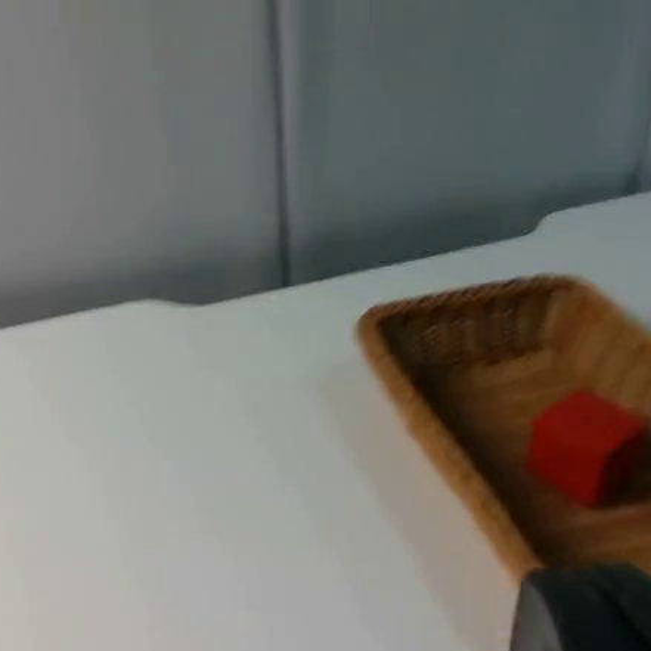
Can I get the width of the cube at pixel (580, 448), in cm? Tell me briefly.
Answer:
6.9 centimetres wide.
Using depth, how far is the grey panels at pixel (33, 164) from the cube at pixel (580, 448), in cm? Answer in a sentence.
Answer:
They're about 49.3 centimetres apart.
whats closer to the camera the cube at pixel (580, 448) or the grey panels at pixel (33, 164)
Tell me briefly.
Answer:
Going with the cube.
